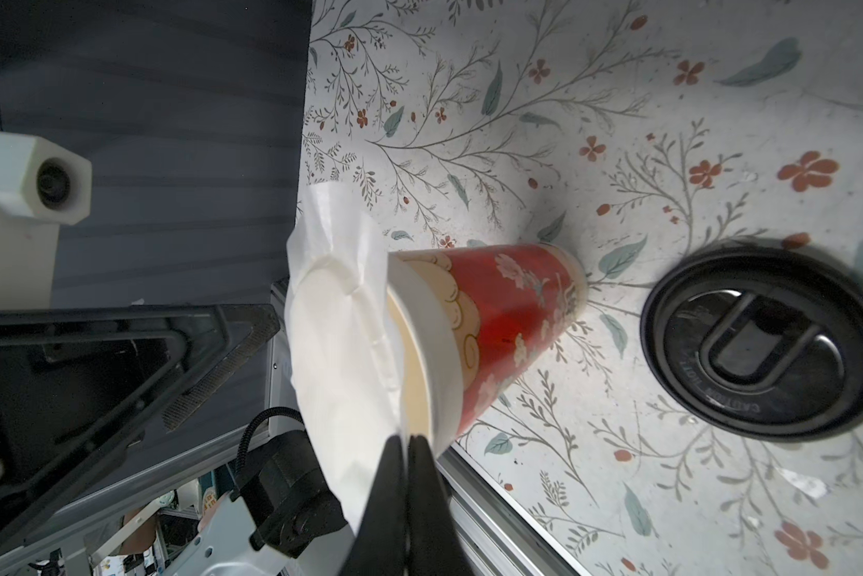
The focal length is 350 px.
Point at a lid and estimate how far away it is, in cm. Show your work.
Position in the image: (766, 341)
Edge pixels: (741, 434), (795, 254)
Apparent span = sqrt((795 - 741)^2 + (434 - 254)^2) = 188 px
True span: about 8.4 cm
Depth = focal length * true span / apparent span = 350 * 8.4 / 188 = 15.6 cm
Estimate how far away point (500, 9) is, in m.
0.250
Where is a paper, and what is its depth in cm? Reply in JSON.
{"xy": [328, 369], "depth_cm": 12.9}
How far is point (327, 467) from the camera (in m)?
0.137
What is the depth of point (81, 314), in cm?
10.8
